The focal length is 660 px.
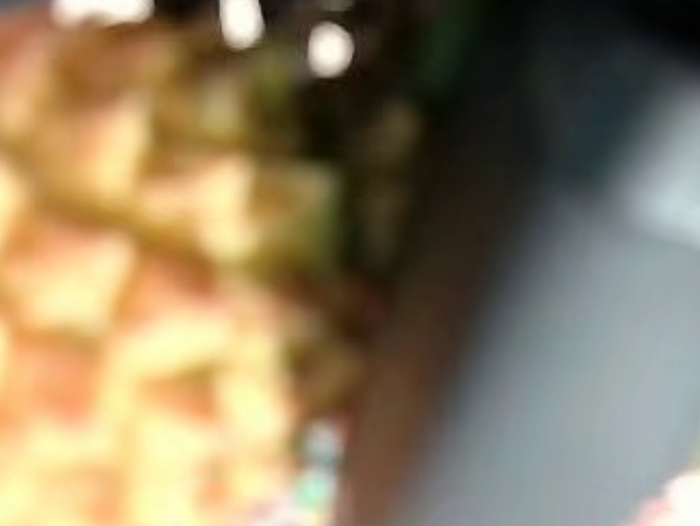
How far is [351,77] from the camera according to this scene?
65 millimetres

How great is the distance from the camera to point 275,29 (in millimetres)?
65

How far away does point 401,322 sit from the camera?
0.063m

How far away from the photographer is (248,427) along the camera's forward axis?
2.97 inches

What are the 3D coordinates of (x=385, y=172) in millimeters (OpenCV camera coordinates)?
(3, -9, 62)

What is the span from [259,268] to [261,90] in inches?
0.70

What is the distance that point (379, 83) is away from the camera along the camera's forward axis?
0.215 feet

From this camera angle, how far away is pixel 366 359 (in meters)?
0.068

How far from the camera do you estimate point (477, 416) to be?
0.066 m

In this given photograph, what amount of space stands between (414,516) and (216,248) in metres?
0.036

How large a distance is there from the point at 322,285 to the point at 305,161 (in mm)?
13

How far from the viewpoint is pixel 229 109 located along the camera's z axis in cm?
6.2

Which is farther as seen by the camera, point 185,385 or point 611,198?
point 185,385

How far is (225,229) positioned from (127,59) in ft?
0.059

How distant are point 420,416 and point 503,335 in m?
0.015

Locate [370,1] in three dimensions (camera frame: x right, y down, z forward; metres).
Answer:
(0.002, -0.025, 0.061)

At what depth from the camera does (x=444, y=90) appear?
0.067 meters

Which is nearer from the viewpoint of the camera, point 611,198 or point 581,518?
point 611,198

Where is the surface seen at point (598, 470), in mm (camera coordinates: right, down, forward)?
(24, 19, 66)
